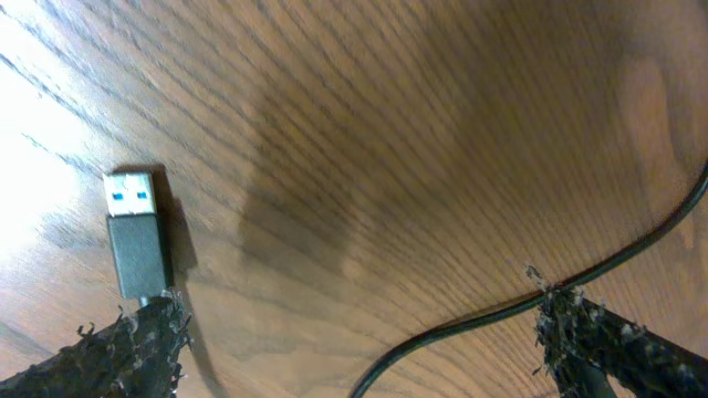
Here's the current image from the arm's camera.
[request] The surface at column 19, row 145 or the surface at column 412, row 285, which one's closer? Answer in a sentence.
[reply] The surface at column 19, row 145 is the nearer one.
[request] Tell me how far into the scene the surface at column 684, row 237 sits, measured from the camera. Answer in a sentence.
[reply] It's roughly 18.1 centimetres from the lens.
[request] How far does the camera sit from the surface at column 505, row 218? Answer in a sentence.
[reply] The depth is 14.8 centimetres.
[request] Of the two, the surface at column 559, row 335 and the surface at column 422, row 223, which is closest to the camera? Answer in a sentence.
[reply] The surface at column 559, row 335 is closest.
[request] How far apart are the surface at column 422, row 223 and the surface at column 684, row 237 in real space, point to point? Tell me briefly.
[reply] Approximately 14.9 centimetres.
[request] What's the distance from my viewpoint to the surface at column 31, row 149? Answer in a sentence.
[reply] That's 9.8 centimetres.
